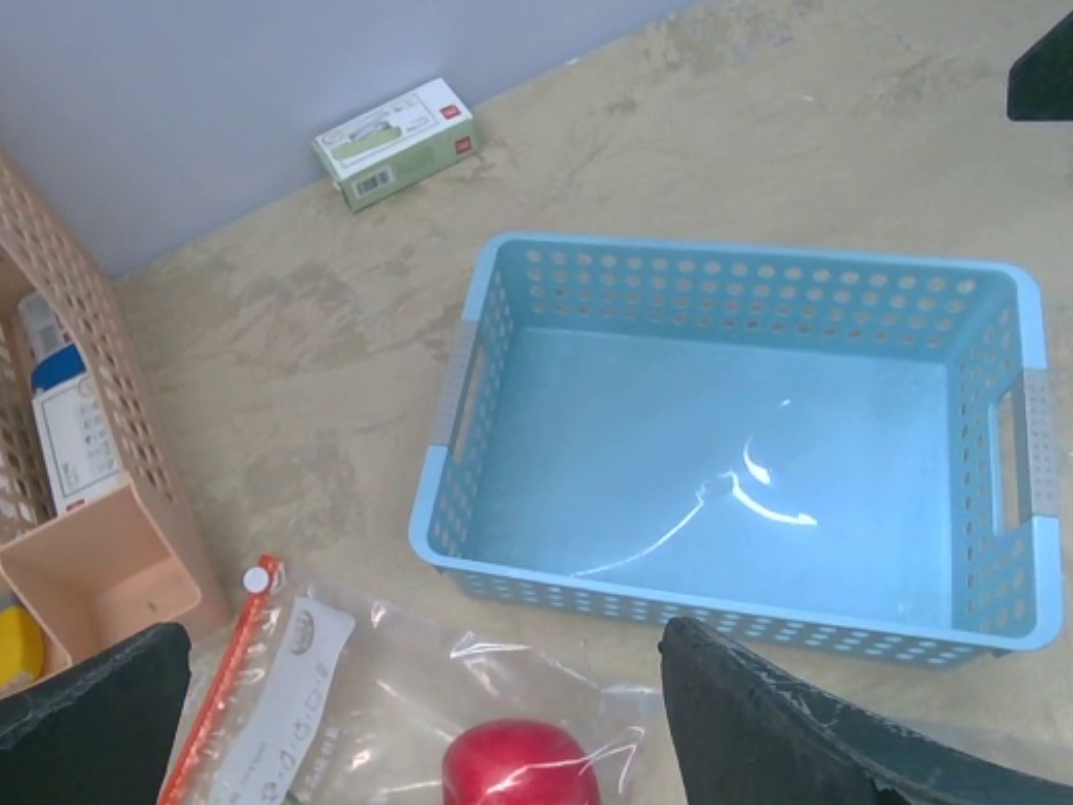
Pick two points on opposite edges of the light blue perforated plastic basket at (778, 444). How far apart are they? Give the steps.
Real size: about 29.8 cm
Opposite edges: (436, 427), (1054, 469)
Size in the image = sqrt((1054 - 436)^2 + (469 - 427)^2) = 619 px
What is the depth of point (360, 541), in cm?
50.1
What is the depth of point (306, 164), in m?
0.628
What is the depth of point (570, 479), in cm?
49.3
